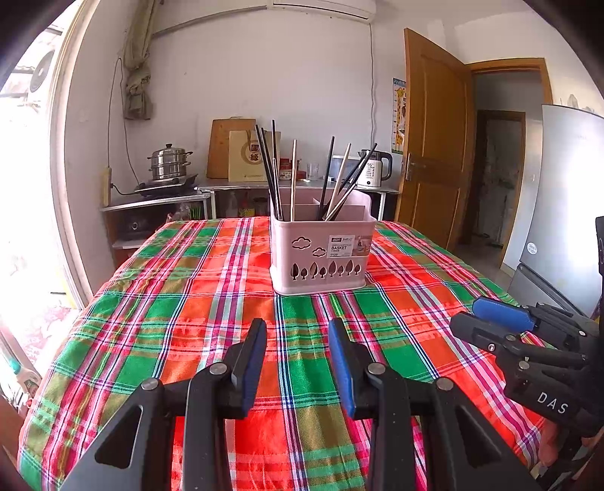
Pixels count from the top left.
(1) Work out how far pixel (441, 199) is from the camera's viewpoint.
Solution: Looks like 144 cm.
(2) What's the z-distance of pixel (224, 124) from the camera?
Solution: I'd estimate 133 cm.
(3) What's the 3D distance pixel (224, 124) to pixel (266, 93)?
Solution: Around 38 cm, point to point.
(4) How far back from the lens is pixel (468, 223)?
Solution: It's 264 cm away.
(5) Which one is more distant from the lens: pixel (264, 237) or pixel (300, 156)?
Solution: I'd go with pixel (300, 156).
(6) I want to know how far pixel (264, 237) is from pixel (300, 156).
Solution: Looks like 123 cm.
